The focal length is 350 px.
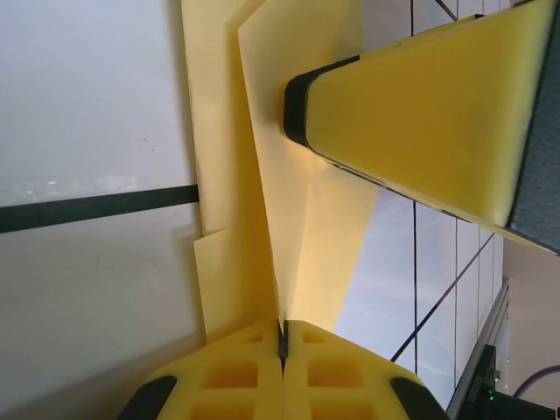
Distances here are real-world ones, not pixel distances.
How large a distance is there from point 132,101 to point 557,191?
7.8cm

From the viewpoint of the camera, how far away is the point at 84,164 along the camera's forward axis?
0.201ft

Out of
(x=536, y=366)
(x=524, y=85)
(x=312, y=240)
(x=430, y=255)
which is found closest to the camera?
(x=524, y=85)

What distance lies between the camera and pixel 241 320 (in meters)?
0.09

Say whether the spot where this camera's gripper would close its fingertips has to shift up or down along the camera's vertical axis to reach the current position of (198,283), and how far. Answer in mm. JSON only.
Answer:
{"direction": "up", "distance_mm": 17}

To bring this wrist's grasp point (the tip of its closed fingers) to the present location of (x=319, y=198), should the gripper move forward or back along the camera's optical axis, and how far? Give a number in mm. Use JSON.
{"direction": "forward", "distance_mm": 23}

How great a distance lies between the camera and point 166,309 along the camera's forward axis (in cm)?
7.5

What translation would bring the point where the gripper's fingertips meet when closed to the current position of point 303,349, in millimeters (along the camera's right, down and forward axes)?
(4, -5, -19)

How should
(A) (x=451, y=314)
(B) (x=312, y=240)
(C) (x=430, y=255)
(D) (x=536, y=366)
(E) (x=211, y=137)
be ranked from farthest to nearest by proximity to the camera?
(D) (x=536, y=366) → (A) (x=451, y=314) → (C) (x=430, y=255) → (B) (x=312, y=240) → (E) (x=211, y=137)

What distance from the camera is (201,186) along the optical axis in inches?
3.15

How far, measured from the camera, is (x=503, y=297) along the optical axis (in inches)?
21.44

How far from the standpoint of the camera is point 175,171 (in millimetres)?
76

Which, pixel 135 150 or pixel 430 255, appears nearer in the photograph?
pixel 135 150

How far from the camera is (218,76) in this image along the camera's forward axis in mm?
81

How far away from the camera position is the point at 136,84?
2.68 inches

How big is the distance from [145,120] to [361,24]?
0.340 ft

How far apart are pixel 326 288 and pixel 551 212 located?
0.253 feet

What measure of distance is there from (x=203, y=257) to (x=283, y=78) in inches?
2.13

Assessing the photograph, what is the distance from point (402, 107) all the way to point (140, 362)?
72mm

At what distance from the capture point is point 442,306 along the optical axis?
0.828 feet

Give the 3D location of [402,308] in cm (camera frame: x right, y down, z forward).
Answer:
(6.8, 5.3, 18.9)

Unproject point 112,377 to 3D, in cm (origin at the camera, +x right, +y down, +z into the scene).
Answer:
(-3.2, 3.2, 6.7)

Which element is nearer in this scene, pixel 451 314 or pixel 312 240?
pixel 312 240

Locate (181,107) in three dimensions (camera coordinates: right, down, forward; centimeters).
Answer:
(-2.1, -2.3, 7.6)

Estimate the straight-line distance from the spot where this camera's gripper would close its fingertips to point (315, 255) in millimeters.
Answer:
32

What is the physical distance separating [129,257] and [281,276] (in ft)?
0.15
